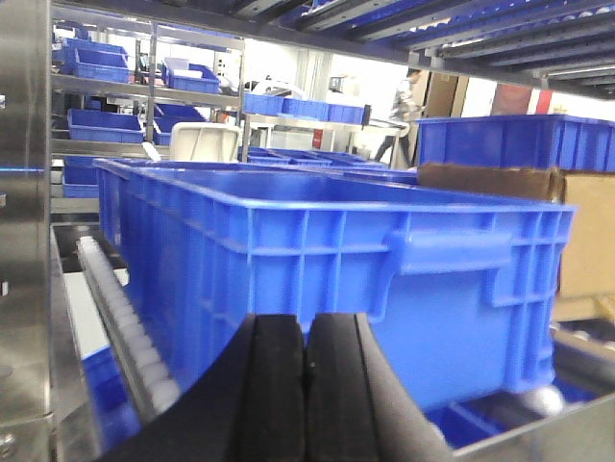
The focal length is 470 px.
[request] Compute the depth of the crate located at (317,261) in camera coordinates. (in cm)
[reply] 29.5
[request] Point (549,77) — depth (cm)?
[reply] 136.7
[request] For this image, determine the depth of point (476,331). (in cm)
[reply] 38.6
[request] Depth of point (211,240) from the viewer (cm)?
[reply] 32.1
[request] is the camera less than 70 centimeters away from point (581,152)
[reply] No.
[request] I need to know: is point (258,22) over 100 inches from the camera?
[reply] No.
